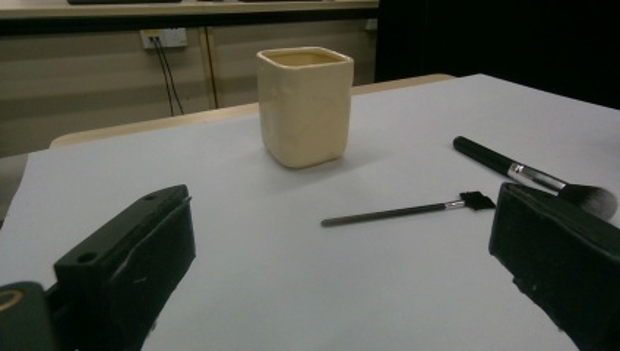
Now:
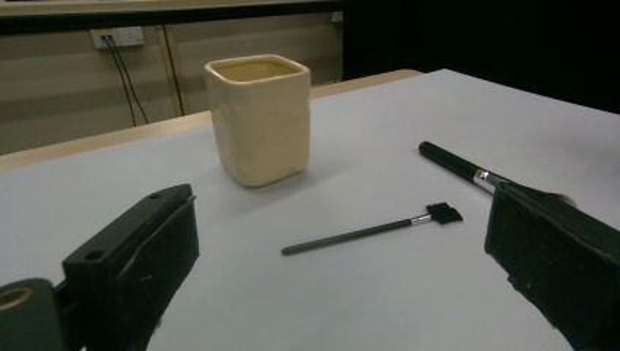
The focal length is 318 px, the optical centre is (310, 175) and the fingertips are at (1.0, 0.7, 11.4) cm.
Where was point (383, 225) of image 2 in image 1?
[418, 207]
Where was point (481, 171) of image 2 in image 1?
[516, 165]
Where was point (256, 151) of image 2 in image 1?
[300, 133]
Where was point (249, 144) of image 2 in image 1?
[293, 125]
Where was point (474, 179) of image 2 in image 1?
[508, 172]
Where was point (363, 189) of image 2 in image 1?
[398, 175]
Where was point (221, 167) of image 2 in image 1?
[264, 150]
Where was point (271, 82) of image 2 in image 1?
[318, 68]
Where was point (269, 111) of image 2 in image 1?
[315, 96]
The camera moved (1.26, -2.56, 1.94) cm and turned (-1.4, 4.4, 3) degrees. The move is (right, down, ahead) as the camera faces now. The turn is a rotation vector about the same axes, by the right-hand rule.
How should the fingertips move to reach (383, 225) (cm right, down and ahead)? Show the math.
In image 1: (418, 207)
Lens distortion: small
Without the rotation = (418, 207) rotated by (1.4, -4.4, -3) degrees = (393, 194)
Shift in y = 194 - 225 = -31 px
Pixels from centre = 194 - 175 = 19 px
Depth = (focal length * move down - pixels from centre * move ahead) / shift = (318 * (-2.56) - 19 * 1.94) / (-31) = (-814.08 - 36.86) / (-31) = -850.94 / (-31) = 27.4 cm
Right of the camera = (x - centre x) * depth / focal length = (383 - 310) * 27.4 / 318 = 6.3 cm
Down from the camera = (y - centre y) * depth / focal length = (225 - 175) * 27.4 / 318 = 4.3 cm
From the fingertips = (right, down, depth) - fingertips = (6.3, 4.3, 27.4) - (1.0, 0.7, 11.4) = (5.3, 3.6, 16.0) cm
Would closing now pinch that exact spot? no
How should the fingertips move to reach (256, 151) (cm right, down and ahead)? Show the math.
In image 1: (300, 133)
Lens distortion: small
Without the rotation = (300, 133) rotated by (1.4, -4.4, -3) degrees = (273, 126)
Shift in y = 126 - 151 = -25 px
Pixels from centre = 126 - 175 = -49 px
Depth = (focal length * move down - pixels from centre * move ahead) / shift = (318 * (-2.56) - (-49) * 1.94) / (-25) = (-814.08 - (-95.06)) / (-25) = -719.02 / (-25) = 28.8 cm
Right of the camera = (x - centre x) * depth / focal length = (256 - 310) * 28.8 / 318 = -4.9 cm
Down from the camera = (y - centre y) * depth / focal length = (151 - 175) * 28.8 / 318 = -2.2 cm
From the fingertips = (right, down, depth) - fingertips = (-4.9, -2.2, 28.8) - (1.0, 0.7, 11.4) = (-5.9, -2.9, 17.4) cm
Would closing now pinch that exact spot? no
